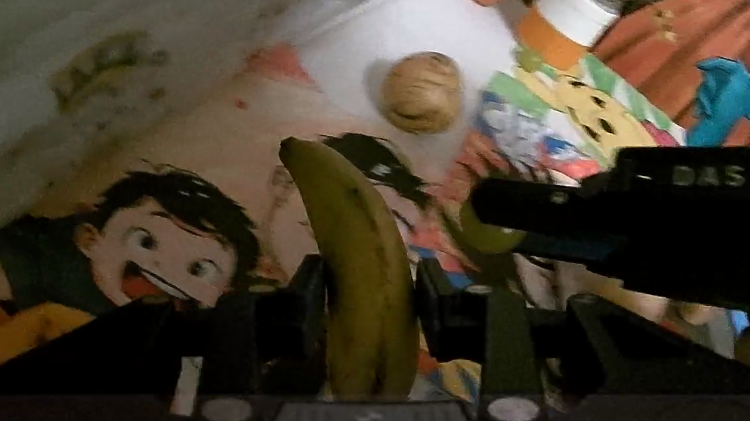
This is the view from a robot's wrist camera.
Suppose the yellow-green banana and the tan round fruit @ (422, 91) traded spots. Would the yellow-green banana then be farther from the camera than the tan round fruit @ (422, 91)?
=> yes
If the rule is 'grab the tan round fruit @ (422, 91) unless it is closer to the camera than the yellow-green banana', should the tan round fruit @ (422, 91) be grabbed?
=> yes
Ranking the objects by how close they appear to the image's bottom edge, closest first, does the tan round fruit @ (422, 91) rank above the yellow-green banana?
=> no
